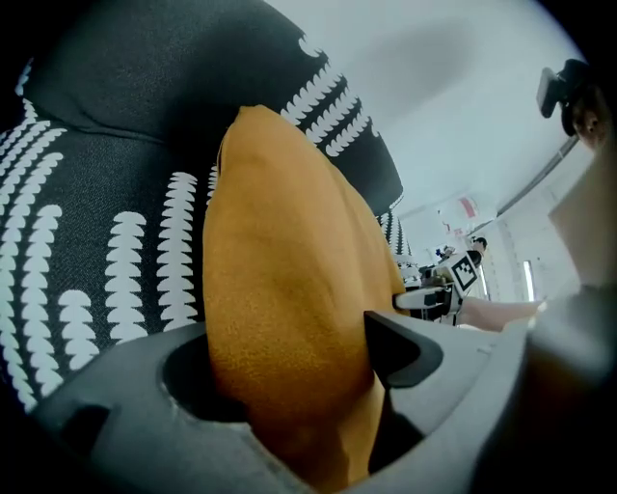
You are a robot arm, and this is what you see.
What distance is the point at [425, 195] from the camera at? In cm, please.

around 79.6 cm

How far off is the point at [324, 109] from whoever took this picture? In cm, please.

around 23.0 cm

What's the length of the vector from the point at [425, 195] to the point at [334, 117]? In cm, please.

around 91.2 cm

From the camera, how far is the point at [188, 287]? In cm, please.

around 14.8 cm

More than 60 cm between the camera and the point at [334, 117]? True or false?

false

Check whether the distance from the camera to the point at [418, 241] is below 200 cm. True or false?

true

